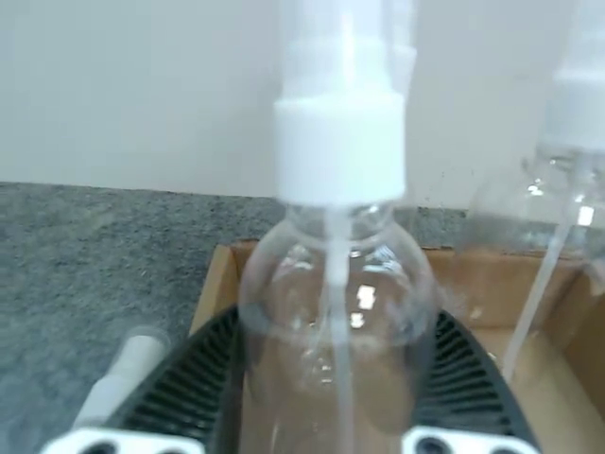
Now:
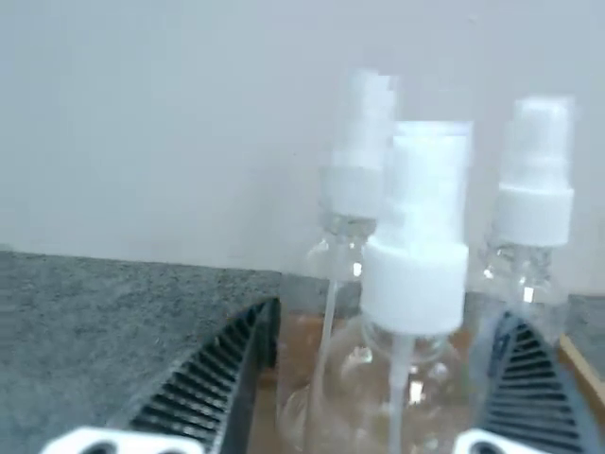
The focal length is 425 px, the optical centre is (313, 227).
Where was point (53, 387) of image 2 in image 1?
[29, 324]
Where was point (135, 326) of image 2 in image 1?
[120, 258]
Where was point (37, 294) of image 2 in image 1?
[10, 225]
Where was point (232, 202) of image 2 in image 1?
[221, 120]
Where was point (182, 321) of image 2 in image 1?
[171, 252]
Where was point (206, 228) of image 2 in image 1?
[194, 151]
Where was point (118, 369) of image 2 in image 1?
[101, 304]
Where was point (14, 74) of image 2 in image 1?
out of view
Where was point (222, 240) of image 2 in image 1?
[213, 165]
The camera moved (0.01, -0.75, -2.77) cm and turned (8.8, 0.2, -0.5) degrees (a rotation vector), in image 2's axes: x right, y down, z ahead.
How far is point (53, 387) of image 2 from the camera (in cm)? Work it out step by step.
Same point in image 1: (29, 324)
Lens distortion: small
Without the rotation = (29, 324) rotated by (-8.8, -0.2, 0.5) degrees = (12, 393)
Shift in x = 12 - 53 = -41 px
Pixels from centre = 12 - 313 = -301 px
Depth = (focal length * move right - pixels from centre * move ahead) / shift = (425 * 0.01 - (-301) * (-2.77)) / (-41) = (4.25 - 833.77) / (-41) = -829.52 / (-41) = 20.2 cm
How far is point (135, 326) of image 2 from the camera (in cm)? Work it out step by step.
Same point in image 1: (120, 258)
Lens distortion: small
Without the rotation = (120, 258) rotated by (-8.8, -0.2, 0.5) degrees = (113, 323)
Shift in x = 113 - 135 = -22 px
Pixels from centre = 113 - 313 = -200 px
Depth = (focal length * move right - pixels from centre * move ahead) / shift = (425 * 0.01 - (-200) * (-2.77)) / (-22) = (4.25 - 554) / (-22) = -549.75 / (-22) = 25.0 cm
